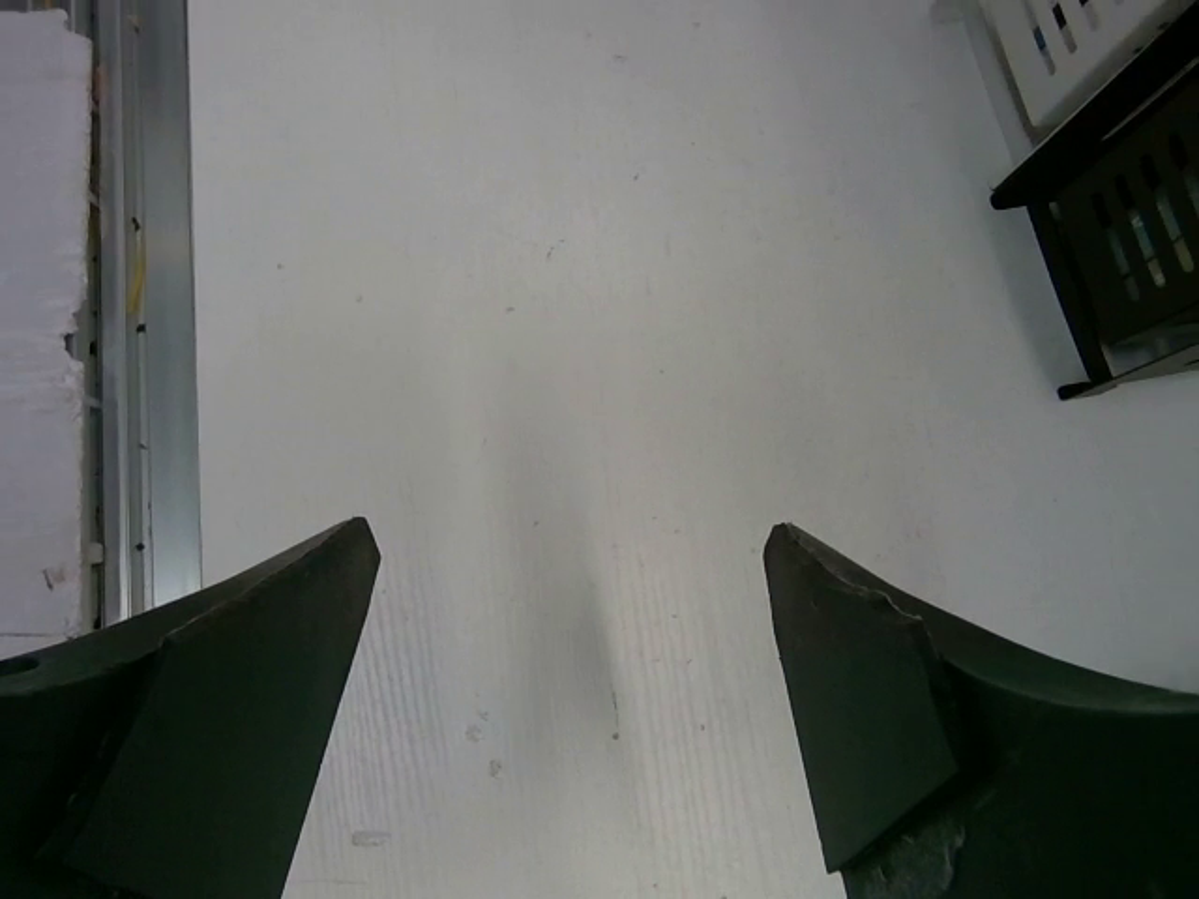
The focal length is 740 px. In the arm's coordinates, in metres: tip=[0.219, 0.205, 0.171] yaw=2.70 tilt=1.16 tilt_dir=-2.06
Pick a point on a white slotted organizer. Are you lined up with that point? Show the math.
White slotted organizer: pixel (1063, 45)
Going straight down, the gripper lands at: (540, 600)
Gap right in the picture ≈ 0.216 m
Gap up in the picture ≈ 0.236 m
Picture right, in the arm's axes = (cos(yaw), sin(yaw)) = (cos(2.70), sin(2.70)) = (-0.904, 0.427)
Picture up, in the arm's axes = (-sin(yaw), cos(yaw)) = (-0.427, -0.904)
Move = gap right × picture right + gap up × picture up = 0.216 × (-0.904, 0.427) + 0.236 × (-0.427, -0.904) = (-0.296, -0.121) m
Goal = tip + move = (0.219, 0.205) + (-0.296, -0.121) = (-0.077, 0.084) m
Length of the move = √((-0.296)² + (-0.121)²) = 0.320 m
Lined up (within 0.02 m)? 0.320 ≥ 0.02, so no
